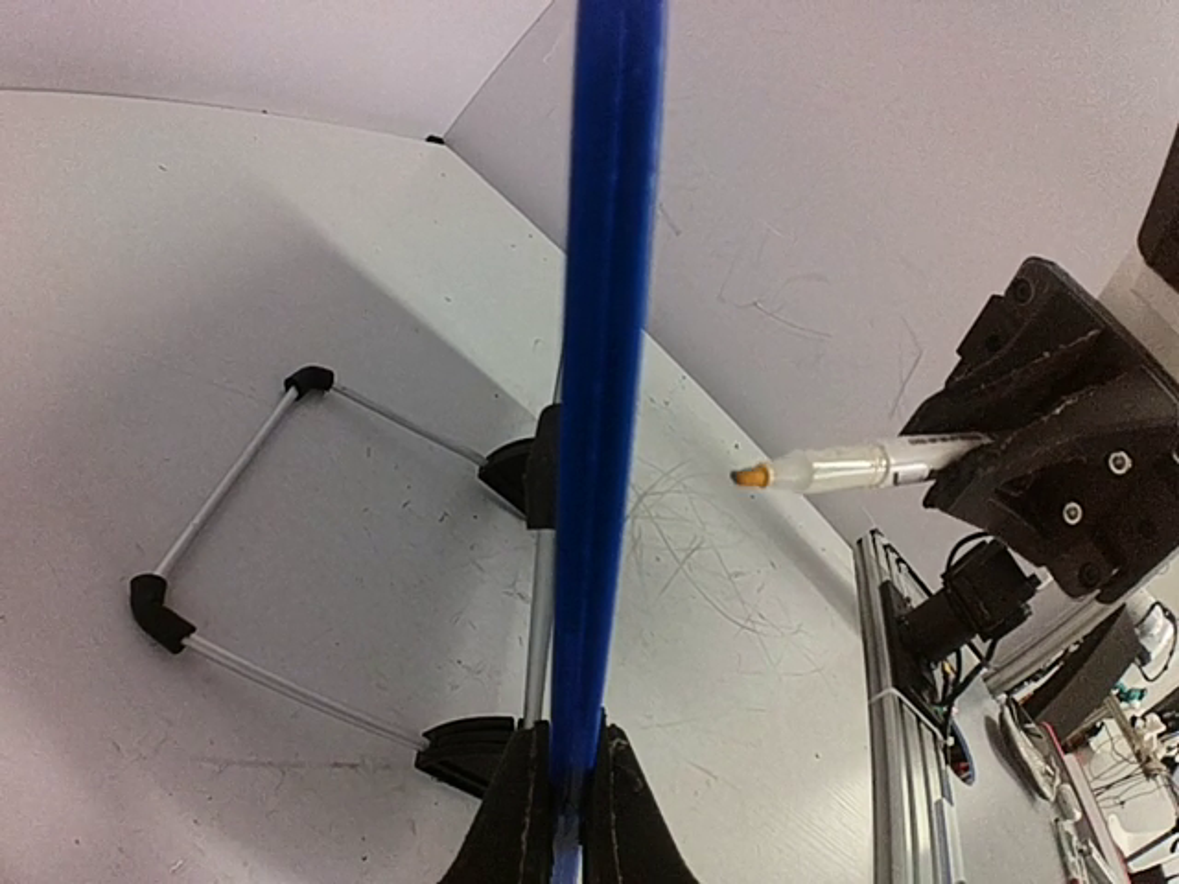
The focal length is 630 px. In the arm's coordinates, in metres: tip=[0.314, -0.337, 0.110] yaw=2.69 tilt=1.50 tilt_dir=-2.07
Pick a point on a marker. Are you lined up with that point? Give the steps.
Marker: pixel (907, 459)
Spot straight below the gripper: (338, 876)
Error right in the image ≈ 0.039 m
Error up in the image ≈ 0.047 m
Image right, in the arm's axes = (cos(yaw), sin(yaw)) = (cos(2.69), sin(2.69)) = (-0.900, 0.436)
Image up, in the arm's axes = (-sin(yaw), cos(yaw)) = (-0.436, -0.900)
Move = error right · image right + error up · image up = 0.039 · (-0.900, 0.436) + 0.047 · (-0.436, -0.900) = (-0.056, -0.025) m
New position = tip + move = (0.314, -0.337) + (-0.056, -0.025) = (0.258, -0.362) m
Length of the move = √((-0.056)² + (-0.025)²) = 0.061 m
Lined up (within 0.02 m)? 0.061 ≥ 0.02, so no
